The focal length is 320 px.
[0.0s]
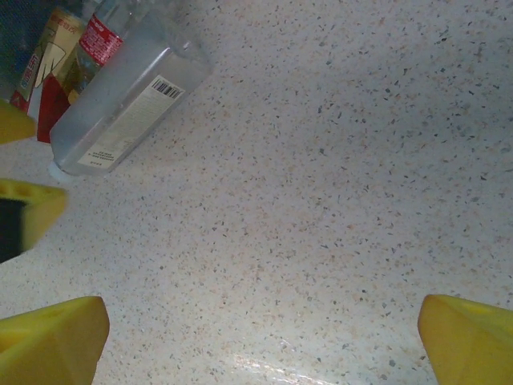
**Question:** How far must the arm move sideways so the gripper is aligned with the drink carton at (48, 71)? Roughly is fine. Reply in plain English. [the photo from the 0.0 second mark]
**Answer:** The TCP must translate sideways to align with the drink carton at (48, 71), by 224 mm left.

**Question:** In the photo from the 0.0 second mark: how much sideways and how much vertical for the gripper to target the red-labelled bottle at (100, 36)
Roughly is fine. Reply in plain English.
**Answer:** The in-plane displacement between the gripper axis and the red-labelled bottle at (100, 36) amounts to 149 mm left and 77 mm up.

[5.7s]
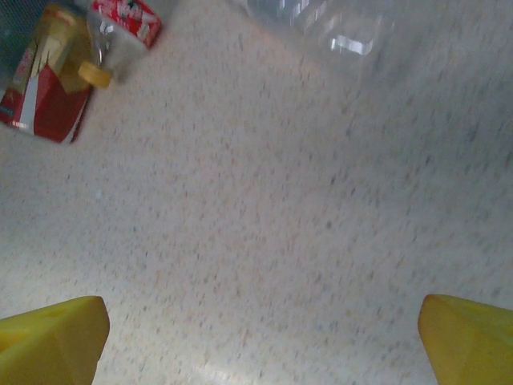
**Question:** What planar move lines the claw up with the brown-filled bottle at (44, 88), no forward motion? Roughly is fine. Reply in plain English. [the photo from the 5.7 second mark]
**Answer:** For a straight-on approach to the brown-filled bottle at (44, 88), shift the end effector 228 mm left and 29 mm up.

